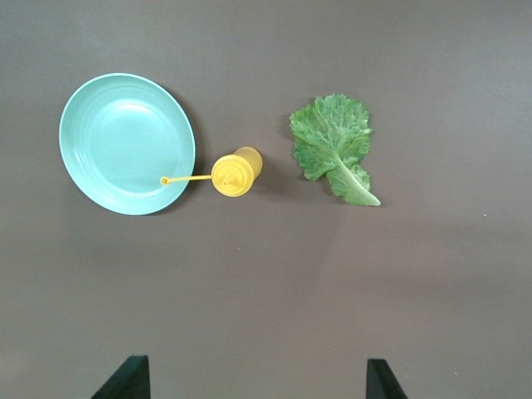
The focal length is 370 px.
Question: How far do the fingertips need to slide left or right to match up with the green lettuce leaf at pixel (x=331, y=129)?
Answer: Right by 7.9 cm

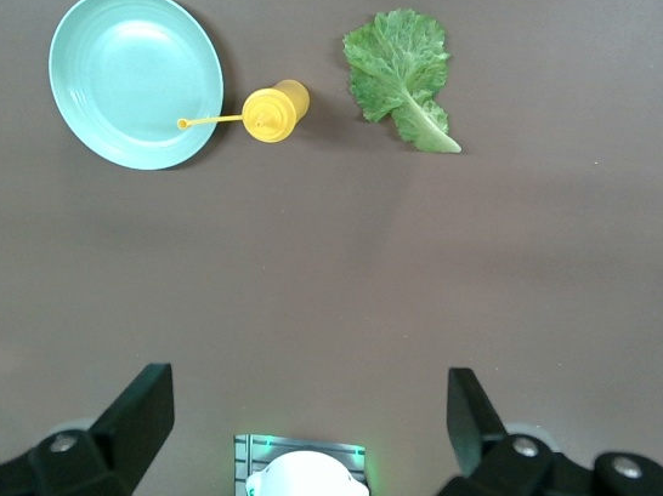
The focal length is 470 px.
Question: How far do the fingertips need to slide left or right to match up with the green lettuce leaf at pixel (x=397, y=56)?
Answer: Right by 7.1 cm

